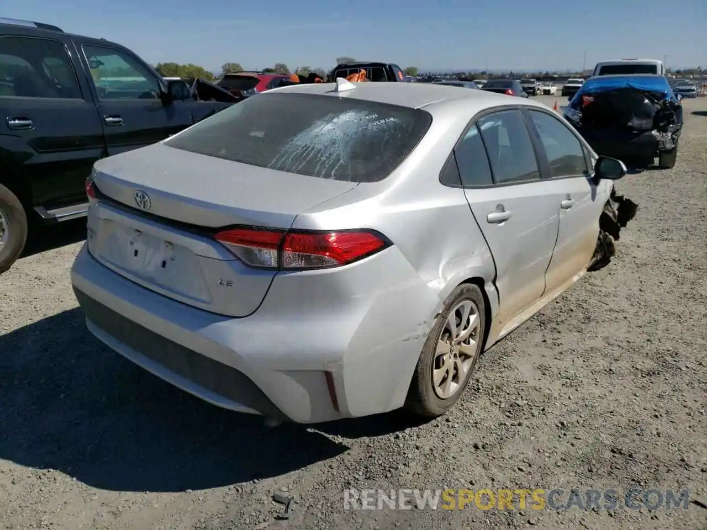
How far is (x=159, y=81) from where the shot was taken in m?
6.16

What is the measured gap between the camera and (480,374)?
3.49 meters

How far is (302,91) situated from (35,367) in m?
2.21

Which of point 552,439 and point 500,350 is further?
point 500,350

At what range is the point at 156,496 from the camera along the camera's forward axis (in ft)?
8.05

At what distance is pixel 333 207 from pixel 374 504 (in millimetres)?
1235

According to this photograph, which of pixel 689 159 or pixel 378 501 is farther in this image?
pixel 689 159

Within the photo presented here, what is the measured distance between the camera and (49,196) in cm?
507

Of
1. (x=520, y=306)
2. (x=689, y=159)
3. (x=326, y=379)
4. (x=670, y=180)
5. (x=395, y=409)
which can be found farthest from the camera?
(x=689, y=159)

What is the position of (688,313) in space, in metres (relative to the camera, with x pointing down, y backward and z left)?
(0.36, -4.34, -2.45)

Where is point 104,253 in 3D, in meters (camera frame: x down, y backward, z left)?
(-0.05, -2.81, 1.18)

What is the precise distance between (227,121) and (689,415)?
296 cm

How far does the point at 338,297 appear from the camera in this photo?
2264 mm

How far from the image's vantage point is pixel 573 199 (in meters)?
3.91

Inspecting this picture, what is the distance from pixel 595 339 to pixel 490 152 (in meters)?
1.62

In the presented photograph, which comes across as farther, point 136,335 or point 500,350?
point 500,350

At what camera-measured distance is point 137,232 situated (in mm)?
2602

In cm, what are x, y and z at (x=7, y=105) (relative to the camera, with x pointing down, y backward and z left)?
(-127, -474, 276)

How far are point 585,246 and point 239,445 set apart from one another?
2.89 metres

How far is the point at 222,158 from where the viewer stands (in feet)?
9.41

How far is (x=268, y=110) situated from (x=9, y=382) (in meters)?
2.05

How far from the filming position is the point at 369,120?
3014 millimetres

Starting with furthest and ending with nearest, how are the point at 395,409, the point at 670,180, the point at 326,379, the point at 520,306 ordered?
the point at 670,180 → the point at 520,306 → the point at 395,409 → the point at 326,379
